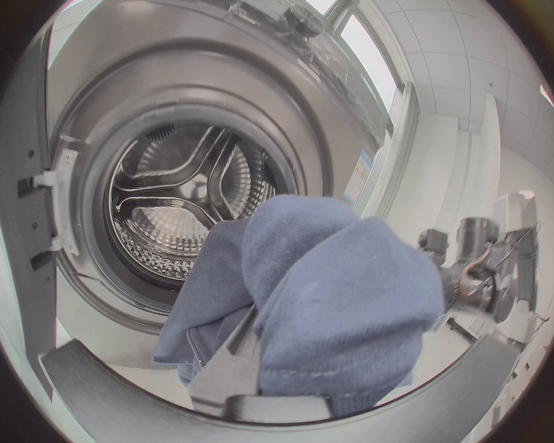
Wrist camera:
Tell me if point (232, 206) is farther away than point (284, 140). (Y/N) Y
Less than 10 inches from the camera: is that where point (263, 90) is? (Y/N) Y
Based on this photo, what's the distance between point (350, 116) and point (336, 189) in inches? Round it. 5 inches
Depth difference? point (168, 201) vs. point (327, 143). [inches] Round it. 7 inches
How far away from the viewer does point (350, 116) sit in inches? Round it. 8 inches
